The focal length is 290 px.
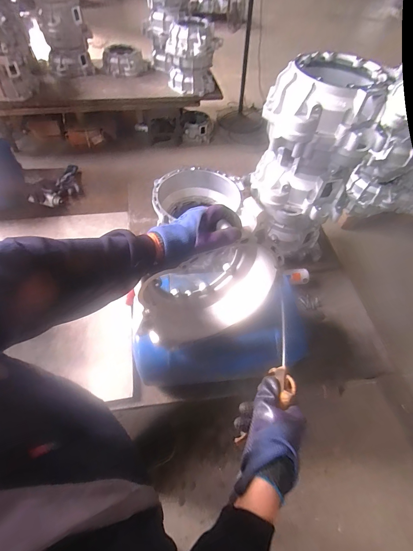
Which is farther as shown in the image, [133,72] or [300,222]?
[133,72]

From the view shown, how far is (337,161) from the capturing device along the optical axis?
82.6cm

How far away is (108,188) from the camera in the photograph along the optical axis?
1.416 m

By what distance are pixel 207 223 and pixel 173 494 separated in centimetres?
108.9

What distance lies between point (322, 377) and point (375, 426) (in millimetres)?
511

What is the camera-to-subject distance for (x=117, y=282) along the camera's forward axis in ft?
1.375

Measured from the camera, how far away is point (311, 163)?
0.869 meters

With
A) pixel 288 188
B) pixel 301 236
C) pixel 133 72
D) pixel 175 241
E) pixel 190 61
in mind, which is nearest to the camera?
pixel 175 241

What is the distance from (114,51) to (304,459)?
273.2 cm

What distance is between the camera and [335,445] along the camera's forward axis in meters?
1.222

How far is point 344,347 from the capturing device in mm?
1031

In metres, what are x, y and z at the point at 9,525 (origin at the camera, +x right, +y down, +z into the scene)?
(-0.102, 0.130, 0.150)

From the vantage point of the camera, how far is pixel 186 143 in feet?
7.775

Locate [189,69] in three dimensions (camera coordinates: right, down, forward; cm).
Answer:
(-10.9, -135.7, 191.4)

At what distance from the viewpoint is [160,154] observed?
218.4 cm

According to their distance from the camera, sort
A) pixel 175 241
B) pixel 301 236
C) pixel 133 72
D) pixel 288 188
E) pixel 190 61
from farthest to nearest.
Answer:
pixel 133 72 → pixel 190 61 → pixel 301 236 → pixel 288 188 → pixel 175 241

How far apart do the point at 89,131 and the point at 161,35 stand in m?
0.821

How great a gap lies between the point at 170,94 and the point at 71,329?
1.883 meters

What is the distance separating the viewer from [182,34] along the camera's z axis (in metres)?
1.765

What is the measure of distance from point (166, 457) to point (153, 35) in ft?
8.415

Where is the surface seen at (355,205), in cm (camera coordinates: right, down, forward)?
(92.9, -43.5, 180.7)

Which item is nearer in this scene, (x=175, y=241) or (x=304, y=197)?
(x=175, y=241)

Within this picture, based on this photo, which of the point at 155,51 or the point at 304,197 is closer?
the point at 304,197
